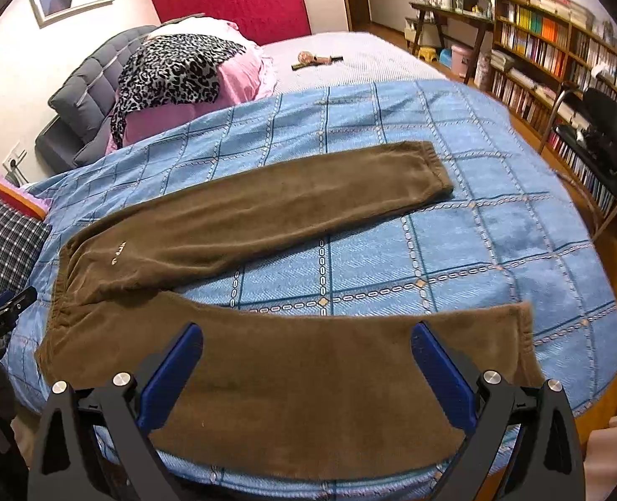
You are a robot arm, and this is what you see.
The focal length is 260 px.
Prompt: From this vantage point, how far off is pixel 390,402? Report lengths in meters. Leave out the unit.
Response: 0.237

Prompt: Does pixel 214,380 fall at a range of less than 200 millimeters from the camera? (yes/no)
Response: no

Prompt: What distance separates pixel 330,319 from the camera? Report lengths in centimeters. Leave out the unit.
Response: 30.2

